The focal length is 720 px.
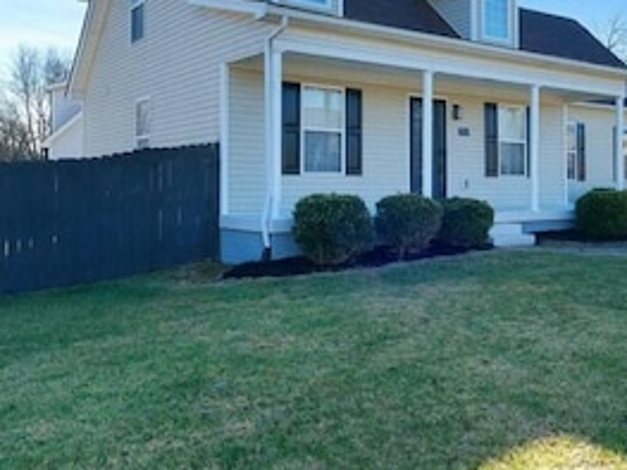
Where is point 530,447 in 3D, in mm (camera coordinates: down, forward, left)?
(1195, 3929, -1228)

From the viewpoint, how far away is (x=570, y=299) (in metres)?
7.81

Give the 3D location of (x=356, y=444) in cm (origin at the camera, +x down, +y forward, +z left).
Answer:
(120, 413, -26)

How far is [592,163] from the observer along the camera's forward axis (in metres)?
20.2

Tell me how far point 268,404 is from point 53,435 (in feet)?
4.25

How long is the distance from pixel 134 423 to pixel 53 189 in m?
7.21

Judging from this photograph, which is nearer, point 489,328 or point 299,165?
point 489,328

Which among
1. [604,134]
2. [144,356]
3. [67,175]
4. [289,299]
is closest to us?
[144,356]

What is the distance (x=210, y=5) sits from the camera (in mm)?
12159

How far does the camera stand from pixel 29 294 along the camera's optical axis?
35.0 ft

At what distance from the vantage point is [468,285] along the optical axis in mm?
8903

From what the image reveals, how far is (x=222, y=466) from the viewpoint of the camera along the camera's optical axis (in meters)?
3.98

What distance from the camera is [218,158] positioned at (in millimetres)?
12730

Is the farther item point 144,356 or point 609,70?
point 609,70

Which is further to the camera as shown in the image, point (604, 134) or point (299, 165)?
point (604, 134)

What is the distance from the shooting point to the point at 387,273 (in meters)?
10.4

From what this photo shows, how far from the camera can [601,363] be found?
17.6ft

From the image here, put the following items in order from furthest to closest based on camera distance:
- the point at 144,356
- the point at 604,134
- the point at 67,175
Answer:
1. the point at 604,134
2. the point at 67,175
3. the point at 144,356

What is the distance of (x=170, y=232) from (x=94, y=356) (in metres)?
5.72

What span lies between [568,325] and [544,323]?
23cm

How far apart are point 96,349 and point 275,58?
6.48 m

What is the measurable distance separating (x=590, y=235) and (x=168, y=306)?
1041 centimetres

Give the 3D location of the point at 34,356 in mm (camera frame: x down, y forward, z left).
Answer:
(1062, 6715, 2374)
